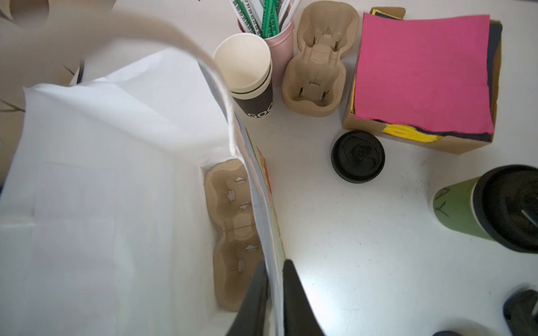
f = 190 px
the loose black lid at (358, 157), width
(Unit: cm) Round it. 9 cm
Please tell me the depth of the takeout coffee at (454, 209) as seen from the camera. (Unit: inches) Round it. 10 in
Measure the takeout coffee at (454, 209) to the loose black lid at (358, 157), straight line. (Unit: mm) 140 mm
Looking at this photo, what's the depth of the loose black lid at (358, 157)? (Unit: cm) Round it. 32 cm
